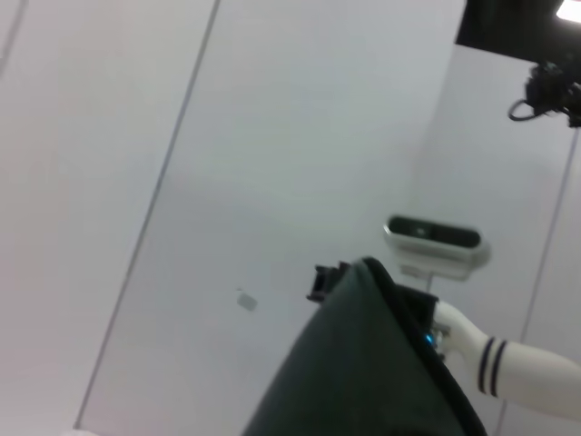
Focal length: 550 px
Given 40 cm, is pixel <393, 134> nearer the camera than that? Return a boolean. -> False
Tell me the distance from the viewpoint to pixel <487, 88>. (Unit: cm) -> Its depth is about 115.7 cm.
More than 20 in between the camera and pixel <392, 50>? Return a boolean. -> True
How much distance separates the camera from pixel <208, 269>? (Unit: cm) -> The depth is 81.7 cm.
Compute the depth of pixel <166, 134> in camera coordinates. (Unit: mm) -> Roughly 822 mm.
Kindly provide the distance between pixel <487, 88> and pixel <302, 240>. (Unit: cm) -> 60.2 cm
